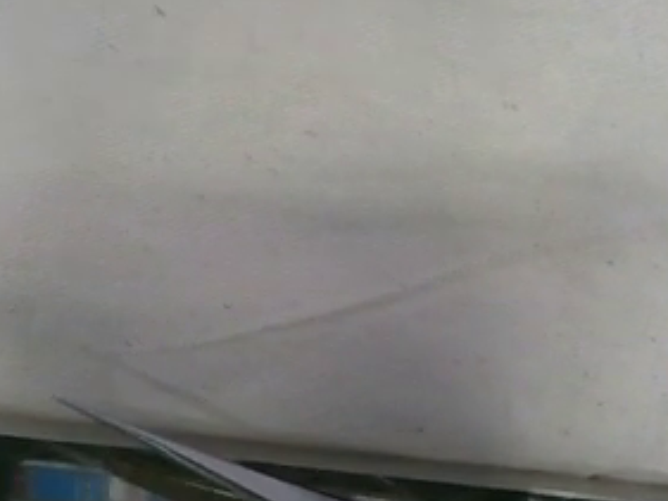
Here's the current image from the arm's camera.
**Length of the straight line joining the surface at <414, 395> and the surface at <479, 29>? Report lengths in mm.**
Approximately 53 millimeters

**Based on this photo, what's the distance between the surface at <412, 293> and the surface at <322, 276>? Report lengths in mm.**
Approximately 13 millimeters

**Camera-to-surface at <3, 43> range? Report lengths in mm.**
Approximately 116 millimeters

